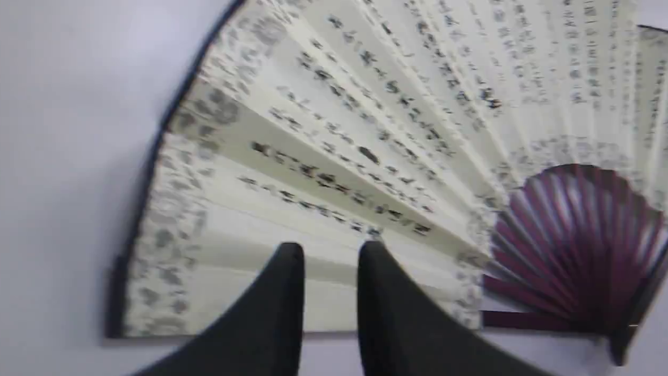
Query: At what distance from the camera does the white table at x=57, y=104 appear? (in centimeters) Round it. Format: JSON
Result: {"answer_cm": 20}
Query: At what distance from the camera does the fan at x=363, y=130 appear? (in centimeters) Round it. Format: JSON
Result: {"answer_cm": 28}
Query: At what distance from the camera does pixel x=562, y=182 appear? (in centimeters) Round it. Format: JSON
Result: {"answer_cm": 37}
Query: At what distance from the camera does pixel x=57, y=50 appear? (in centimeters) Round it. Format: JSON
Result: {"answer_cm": 20}
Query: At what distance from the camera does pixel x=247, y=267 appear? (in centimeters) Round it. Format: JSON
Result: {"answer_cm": 23}
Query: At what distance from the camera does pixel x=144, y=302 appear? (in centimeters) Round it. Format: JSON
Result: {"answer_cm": 20}
